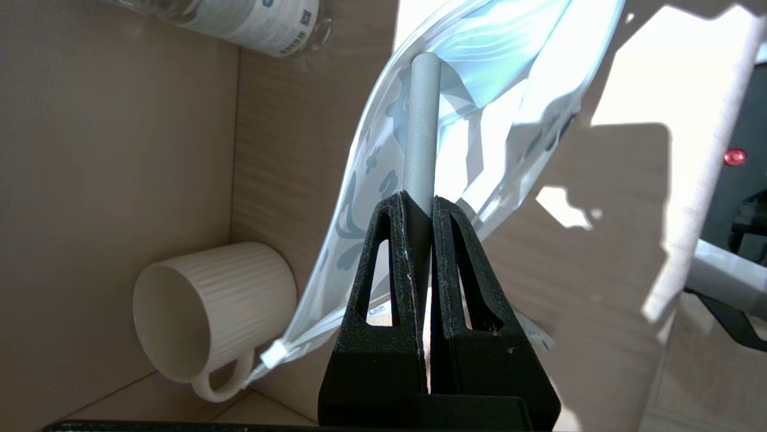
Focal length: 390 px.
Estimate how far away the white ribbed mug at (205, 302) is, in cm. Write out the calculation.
Physical size ≈ 10.1 cm
Opposite edges: (154, 263), (260, 344)
Apparent size = √((260 - 154)² + (344 - 263)²) = 133 px
Depth = focal length × physical size / apparent size = 390 × 10.1 / 133 = 29.6 cm
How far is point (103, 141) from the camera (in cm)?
25.6
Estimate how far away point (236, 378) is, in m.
0.333
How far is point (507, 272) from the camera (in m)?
0.263
